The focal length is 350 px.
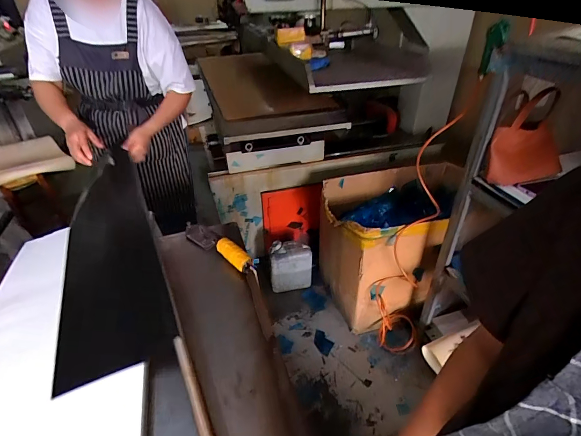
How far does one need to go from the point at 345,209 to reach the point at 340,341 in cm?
60.6

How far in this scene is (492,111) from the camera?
0.925 metres

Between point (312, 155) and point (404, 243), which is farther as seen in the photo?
point (312, 155)

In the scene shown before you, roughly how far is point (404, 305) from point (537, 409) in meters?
1.383

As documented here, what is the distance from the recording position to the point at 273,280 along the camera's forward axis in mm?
1690

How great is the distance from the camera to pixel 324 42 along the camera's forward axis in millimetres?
2021

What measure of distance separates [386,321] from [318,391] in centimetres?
40.5

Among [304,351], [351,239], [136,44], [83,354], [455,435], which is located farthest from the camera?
[304,351]

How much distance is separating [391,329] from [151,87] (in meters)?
1.315

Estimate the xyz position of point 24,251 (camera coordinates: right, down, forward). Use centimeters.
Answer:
(-62.2, 7.8, 80.9)

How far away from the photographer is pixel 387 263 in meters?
1.358

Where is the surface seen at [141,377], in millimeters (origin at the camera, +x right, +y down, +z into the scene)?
(-235, 251, 546)

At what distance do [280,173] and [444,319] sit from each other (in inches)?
38.79

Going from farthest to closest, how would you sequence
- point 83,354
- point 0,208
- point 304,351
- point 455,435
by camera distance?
point 0,208 → point 304,351 → point 83,354 → point 455,435

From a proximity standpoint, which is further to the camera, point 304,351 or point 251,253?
point 251,253

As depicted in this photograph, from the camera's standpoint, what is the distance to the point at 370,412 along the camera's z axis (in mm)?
1266

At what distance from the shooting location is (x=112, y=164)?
108.8cm

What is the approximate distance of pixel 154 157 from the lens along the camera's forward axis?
132.3 cm

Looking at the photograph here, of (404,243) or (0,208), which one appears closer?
(404,243)

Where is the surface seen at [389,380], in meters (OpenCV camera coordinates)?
(0.396, 0.649, 1.384)

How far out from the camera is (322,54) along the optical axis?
194.9cm

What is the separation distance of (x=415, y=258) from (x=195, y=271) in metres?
0.927

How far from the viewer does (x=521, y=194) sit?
94.4 centimetres
